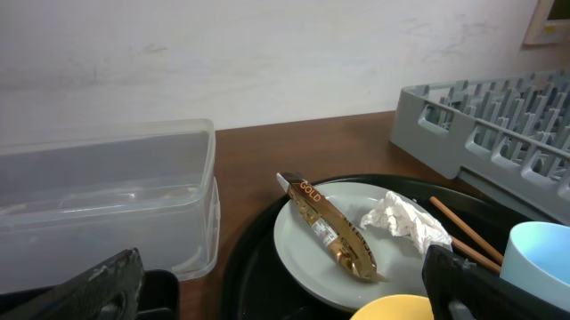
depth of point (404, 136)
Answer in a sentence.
From the lens, point (404, 136) is about 52.8 cm away.

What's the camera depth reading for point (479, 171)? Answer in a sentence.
Point (479, 171) sits 39.8 cm from the camera.

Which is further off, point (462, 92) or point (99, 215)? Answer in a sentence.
Of point (462, 92) and point (99, 215), the one farther from the camera is point (462, 92).

